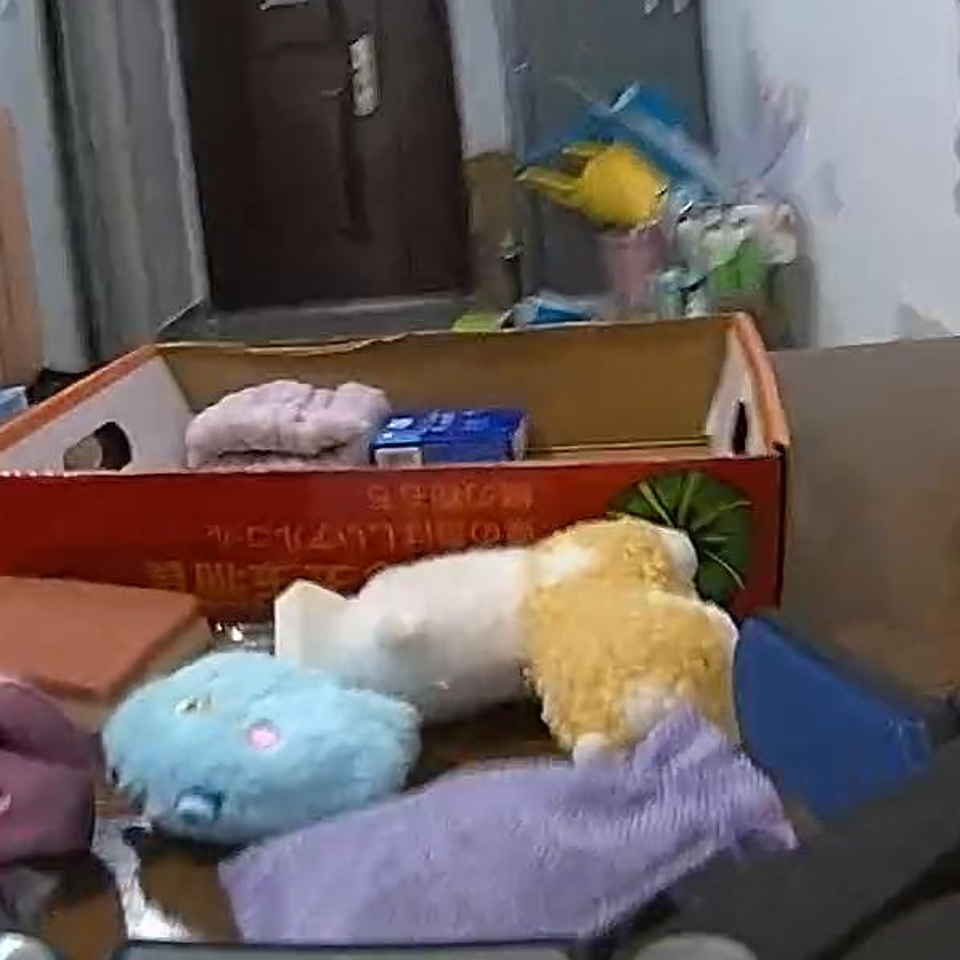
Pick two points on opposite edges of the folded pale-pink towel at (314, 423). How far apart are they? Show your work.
Actual size ≈ 10.5 cm
Edges: (186, 425), (385, 422)
Size in the image = √((385 - 186)² + (425 - 422)²) = 199 px
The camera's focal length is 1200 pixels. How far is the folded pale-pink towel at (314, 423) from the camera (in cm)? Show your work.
Distance from the camera = focal length · actual size / size in the image = 1200 · 10.5 / 199 = 63.3 cm
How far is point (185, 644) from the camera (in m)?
0.393
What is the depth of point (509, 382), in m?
0.617
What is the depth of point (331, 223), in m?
4.983
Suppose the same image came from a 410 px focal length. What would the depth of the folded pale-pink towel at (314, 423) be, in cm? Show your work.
Distance from the camera = focal length · actual size / size in the image = 410 · 10.5 / 199 = 21.6 cm
